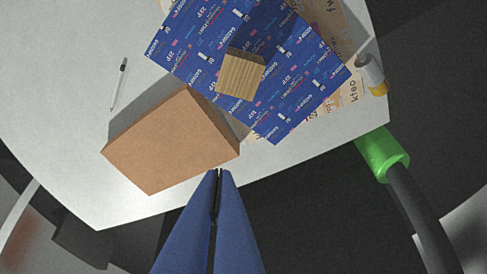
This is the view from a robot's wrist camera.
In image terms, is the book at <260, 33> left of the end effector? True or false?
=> false
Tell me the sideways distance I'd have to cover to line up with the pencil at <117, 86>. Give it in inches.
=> 7.0in left, more or less.
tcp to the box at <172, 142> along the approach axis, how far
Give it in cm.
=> The box at <172, 142>: 17.7cm.
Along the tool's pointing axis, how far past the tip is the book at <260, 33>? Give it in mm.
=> 173mm in the pointing direction.
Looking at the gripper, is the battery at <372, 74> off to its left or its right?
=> I'd say right.
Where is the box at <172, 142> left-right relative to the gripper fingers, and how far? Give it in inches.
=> 3.7in left, more or less.
